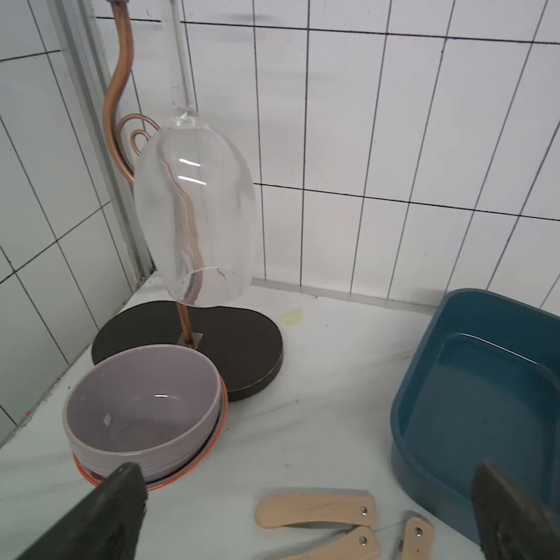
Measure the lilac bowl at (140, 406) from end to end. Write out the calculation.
True size ≈ 11.3 cm
Edge pixels: (121, 352), (172, 478)
Apparent size = √((172 - 121)² + (478 - 352)²) = 136 px
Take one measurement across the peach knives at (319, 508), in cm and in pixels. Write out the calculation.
True size ≈ 9.8 cm
Edge pixels: (255, 510), (375, 507)
Apparent size = √((375 - 255)² + (510 - 507)²) = 120 px
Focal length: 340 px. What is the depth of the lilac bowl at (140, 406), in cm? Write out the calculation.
Distance = focal length × true size / apparent size = 340 × 11.3 / 136 = 28.3 cm
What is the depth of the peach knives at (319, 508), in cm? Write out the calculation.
Distance = focal length × true size / apparent size = 340 × 9.8 / 120 = 27.8 cm
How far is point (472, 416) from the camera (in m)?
0.343
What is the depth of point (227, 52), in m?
0.373
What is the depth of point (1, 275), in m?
0.354
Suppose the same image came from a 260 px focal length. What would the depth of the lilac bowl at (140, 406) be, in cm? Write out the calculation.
Distance = focal length × true size / apparent size = 260 × 11.3 / 136 = 21.6 cm
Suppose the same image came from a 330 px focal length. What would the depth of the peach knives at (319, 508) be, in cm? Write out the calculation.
Distance = focal length × true size / apparent size = 330 × 9.8 / 120 = 27.0 cm
